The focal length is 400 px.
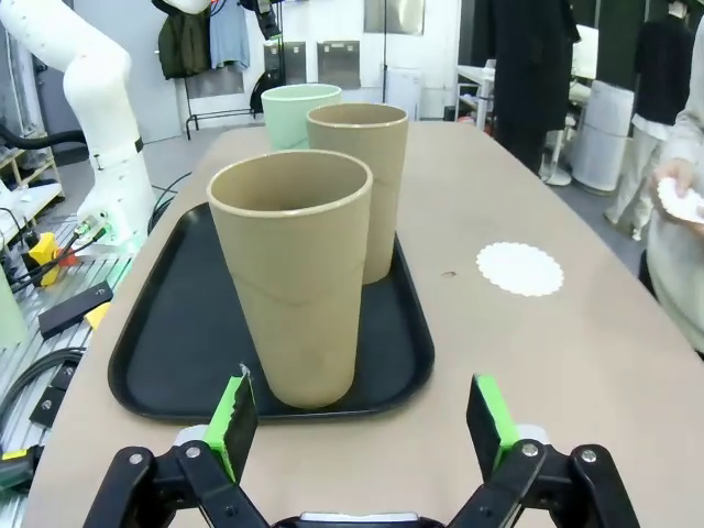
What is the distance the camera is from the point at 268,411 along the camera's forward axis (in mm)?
264

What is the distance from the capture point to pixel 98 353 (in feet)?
0.999

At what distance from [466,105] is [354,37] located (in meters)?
1.339

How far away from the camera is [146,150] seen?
355.2cm

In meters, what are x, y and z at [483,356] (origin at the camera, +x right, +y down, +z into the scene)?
(0.105, 0.064, 0.307)

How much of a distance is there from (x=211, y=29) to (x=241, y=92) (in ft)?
2.585

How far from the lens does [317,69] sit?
11.833 ft

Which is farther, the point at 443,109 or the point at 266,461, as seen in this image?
the point at 443,109

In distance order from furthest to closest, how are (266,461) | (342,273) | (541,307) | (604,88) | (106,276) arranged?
1. (604,88)
2. (106,276)
3. (541,307)
4. (266,461)
5. (342,273)

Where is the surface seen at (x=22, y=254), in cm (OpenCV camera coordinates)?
(-63.2, -4.3, 57.1)

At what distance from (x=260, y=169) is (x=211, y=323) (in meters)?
0.168

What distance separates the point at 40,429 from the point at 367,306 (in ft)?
1.477

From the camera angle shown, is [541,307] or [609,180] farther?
[609,180]

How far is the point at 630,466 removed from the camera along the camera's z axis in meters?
0.212

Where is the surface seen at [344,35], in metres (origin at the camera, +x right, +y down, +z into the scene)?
(-0.088, -2.376, 3.427)

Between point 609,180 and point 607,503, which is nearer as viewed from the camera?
point 607,503

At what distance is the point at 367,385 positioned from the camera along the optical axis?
28.3cm

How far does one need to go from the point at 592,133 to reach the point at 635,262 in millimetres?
1116

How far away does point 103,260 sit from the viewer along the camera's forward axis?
26.48 inches

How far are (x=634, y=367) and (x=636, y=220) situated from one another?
2.515 m

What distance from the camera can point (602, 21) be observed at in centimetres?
316.6

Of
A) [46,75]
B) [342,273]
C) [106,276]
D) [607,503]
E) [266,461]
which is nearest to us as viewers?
[607,503]

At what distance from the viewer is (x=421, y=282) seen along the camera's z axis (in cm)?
38.8
